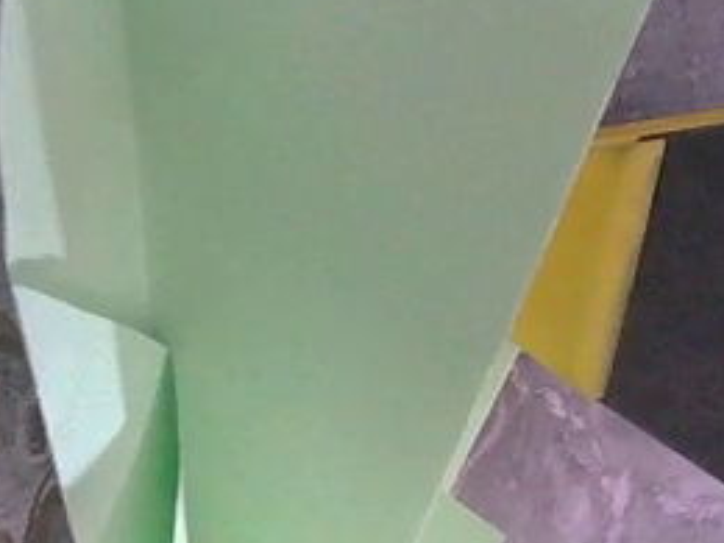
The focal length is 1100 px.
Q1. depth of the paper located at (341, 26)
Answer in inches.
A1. approximately 4.3 in

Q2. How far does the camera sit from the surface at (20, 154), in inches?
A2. approximately 5.0 in

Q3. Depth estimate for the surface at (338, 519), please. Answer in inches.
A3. approximately 5.1 in

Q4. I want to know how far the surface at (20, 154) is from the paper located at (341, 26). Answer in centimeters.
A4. approximately 4.2 cm

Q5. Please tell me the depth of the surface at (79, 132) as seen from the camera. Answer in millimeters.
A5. approximately 129 mm

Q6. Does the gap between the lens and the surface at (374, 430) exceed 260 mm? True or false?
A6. false

